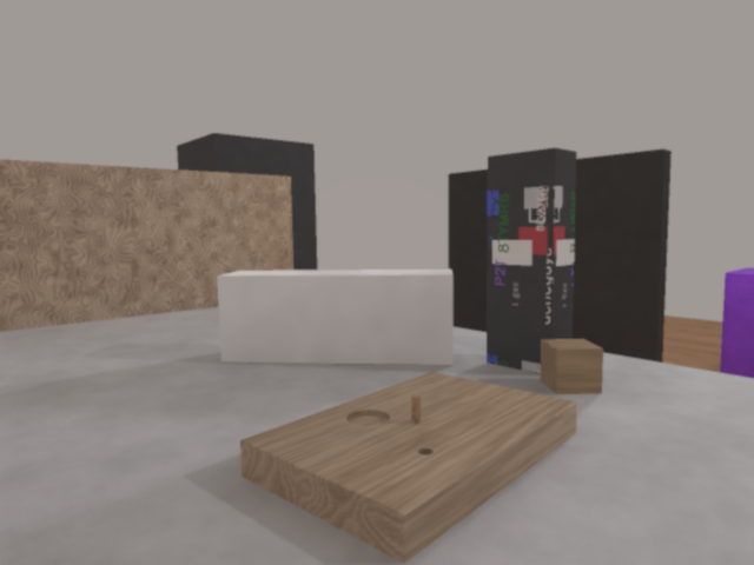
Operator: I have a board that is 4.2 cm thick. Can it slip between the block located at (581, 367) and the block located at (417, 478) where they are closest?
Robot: Yep
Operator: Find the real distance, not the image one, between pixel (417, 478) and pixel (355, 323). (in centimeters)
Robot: 29.3
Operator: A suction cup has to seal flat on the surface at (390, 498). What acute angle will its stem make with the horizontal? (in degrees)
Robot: 90
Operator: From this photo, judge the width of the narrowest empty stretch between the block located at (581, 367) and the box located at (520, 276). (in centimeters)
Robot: 1.3
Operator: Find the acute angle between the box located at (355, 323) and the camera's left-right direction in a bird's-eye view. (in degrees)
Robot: 6
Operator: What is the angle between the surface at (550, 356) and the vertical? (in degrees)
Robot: 0
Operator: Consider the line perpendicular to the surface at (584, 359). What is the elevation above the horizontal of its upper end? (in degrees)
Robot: 0
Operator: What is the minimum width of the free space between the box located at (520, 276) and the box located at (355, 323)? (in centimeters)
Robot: 3.4
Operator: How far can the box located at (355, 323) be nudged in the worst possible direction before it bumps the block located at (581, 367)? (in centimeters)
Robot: 9.0
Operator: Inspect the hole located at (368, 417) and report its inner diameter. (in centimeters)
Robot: 2.7
